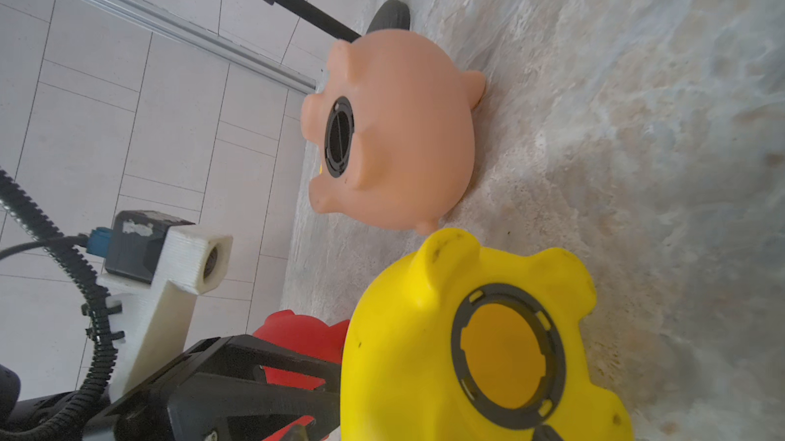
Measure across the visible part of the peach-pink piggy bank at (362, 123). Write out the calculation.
Physical size ≈ 11.7 cm
Endpoints: (301, 114), (474, 141)
Apparent size = √((474 - 301)² + (141 - 114)²) = 175 px
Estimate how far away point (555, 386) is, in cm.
11.5
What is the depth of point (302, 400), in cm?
19.3
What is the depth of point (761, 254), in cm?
11.1
